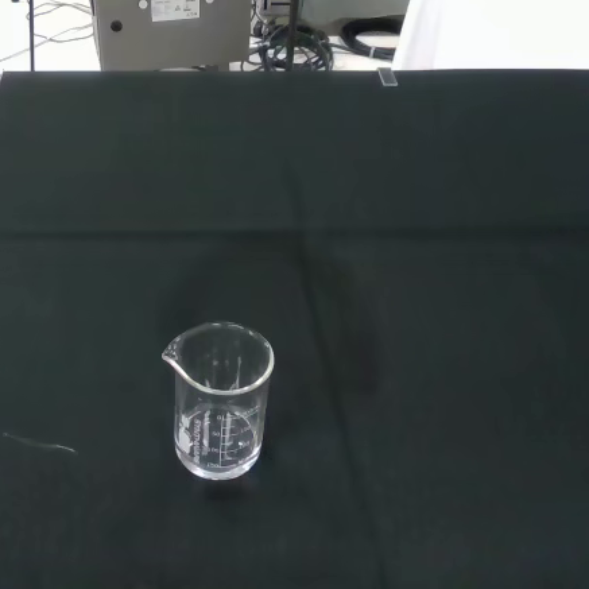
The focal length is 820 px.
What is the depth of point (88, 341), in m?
0.696
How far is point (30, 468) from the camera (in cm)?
59.9
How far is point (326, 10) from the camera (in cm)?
260.1
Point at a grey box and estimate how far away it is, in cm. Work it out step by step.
Position in the image: (174, 3)
Endpoints: (93, 8), (250, 3)
Apparent size = sqrt((250 - 93)^2 + (8 - 3)^2) = 157 px
Real size ≈ 37.8 cm
Distance = focal length * real size / apparent size = 820 * 37.8 / 157 = 197.4 cm
